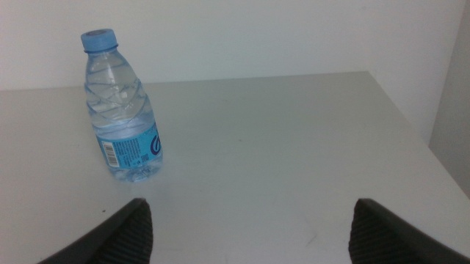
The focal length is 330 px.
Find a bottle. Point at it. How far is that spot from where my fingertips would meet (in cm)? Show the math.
Where the fingertips would meet: pixel (250, 223), depth ≈ 11.9 cm
Bottle: pixel (118, 102), depth ≈ 33.8 cm
Forward = object depth - fingertip depth = 33.8 - 11.9 = 21.9 cm
Right of the fingertips ≈ -12.1 cm
Down from the fingertips ≈ -6.4 cm
Total distance = sqrt(forward^2 + right^2 + down^2) = sqrt(21.9^2 + (-12.1)^2 + (-6.4)^2) = 25.8 cm
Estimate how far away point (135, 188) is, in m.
0.38
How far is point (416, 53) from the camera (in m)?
0.61
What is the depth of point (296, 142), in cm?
43.7
